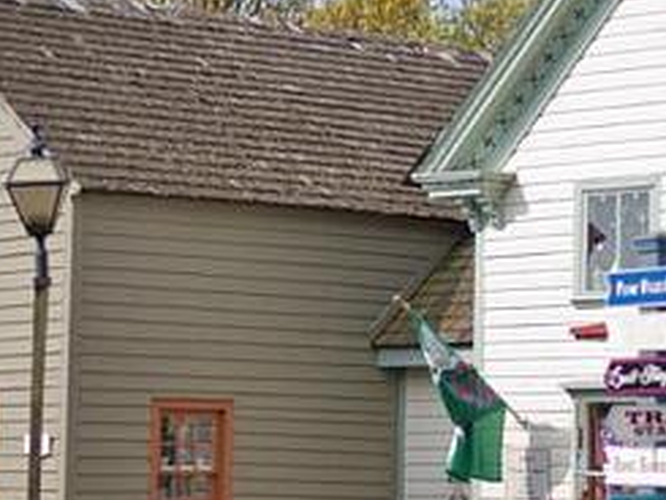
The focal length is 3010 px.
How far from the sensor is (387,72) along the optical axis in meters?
35.0

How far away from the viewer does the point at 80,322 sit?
95.8 ft

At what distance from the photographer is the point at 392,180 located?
32.2m

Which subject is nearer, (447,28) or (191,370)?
(191,370)

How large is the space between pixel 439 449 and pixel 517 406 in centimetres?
274

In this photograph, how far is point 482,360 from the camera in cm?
2874

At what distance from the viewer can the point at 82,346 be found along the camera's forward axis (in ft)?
96.0

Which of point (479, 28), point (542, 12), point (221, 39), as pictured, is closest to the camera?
point (542, 12)

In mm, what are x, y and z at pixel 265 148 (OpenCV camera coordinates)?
(-705, -1062, 31541)

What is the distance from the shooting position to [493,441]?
92.8 ft

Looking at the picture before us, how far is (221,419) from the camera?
30364 millimetres

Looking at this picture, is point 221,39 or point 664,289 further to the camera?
point 221,39

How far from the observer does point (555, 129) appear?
28009mm

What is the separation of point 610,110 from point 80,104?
5.99 metres

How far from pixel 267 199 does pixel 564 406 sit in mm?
4359

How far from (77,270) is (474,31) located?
81.7 ft

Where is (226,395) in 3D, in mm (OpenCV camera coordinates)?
(-1060, 1458, 30317)

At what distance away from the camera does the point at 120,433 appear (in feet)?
96.9

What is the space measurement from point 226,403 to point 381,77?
232 inches

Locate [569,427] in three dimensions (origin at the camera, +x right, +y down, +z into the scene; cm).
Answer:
(218, 164, 2772)

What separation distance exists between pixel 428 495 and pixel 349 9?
22712 mm

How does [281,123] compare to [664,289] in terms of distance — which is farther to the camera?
[281,123]

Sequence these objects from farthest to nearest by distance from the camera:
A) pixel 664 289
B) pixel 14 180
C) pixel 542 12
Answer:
pixel 542 12, pixel 14 180, pixel 664 289
